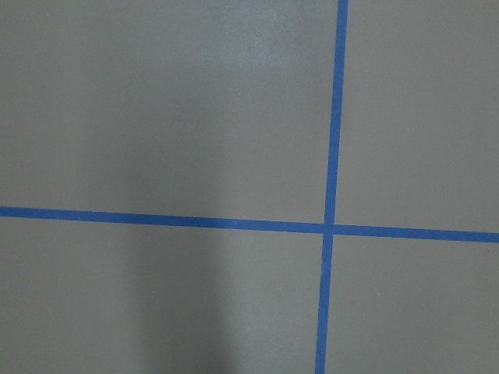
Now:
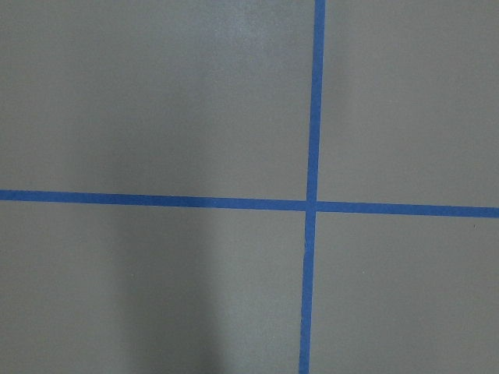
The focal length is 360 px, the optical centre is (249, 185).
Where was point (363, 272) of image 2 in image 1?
[378, 294]
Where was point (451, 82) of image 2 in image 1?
[468, 111]
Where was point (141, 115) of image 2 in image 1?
[166, 138]
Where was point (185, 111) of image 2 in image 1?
[209, 135]
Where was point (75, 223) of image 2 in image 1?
[100, 240]
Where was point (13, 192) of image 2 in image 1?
[42, 210]
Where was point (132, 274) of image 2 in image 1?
[154, 291]
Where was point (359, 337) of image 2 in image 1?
[373, 357]
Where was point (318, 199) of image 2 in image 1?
[336, 223]
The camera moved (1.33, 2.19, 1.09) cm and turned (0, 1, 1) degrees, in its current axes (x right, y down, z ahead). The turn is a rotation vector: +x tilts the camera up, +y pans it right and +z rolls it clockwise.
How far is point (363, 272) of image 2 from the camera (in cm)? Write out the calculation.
In image 1: (378, 294)
Lens distortion: small
With the camera's turn undone = (378, 294) rotated by (0, -1, -1) degrees = (373, 291)
Disparity in y = 291 − 272 = 19 px
Pixels from centre = 291 − 185 = 106 px
Depth = (focal length × move down − pixels from centre × move ahead) / disparity = (360 × 2.19 − 106 × 1.09) / 19 = (788.4 − 115.54) / 19 = 672.86 / 19 = 35.4 cm
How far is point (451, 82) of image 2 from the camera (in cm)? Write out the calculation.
In image 1: (468, 111)
Lens distortion: small
With the camera's turn undone = (468, 111) rotated by (0, -1, -1) degrees = (458, 108)
Disparity in y = 108 − 82 = 26 px
Pixels from centre = 108 − 185 = -77 px
Depth = (focal length × move down − pixels from centre × move ahead) / disparity = (360 × 2.19 − (-77) × 1.09) / 26 = (788.4 − (-83.93)) / 26 = 872.33 / 26 = 33.6 cm
